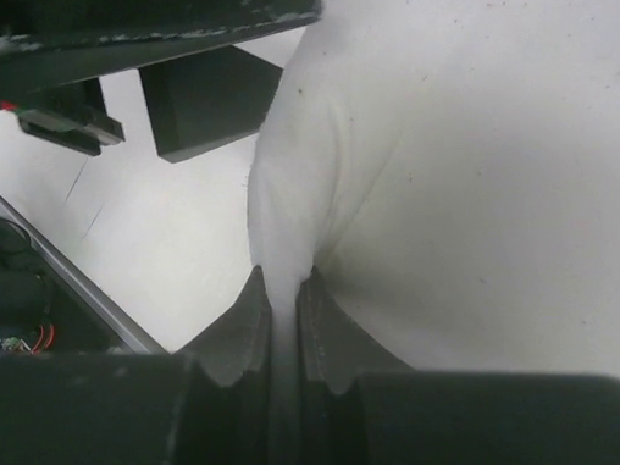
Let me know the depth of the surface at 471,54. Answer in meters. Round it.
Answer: It's about 0.19 m away.
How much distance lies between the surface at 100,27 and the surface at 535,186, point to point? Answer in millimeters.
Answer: Looks like 168 mm.
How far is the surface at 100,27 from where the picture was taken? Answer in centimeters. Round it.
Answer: Maybe 11 cm.
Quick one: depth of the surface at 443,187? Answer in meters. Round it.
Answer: Somewhere near 0.21 m.
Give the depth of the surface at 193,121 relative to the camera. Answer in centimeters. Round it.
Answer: Depth: 22 cm.
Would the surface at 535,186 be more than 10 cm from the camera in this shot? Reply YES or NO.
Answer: YES.
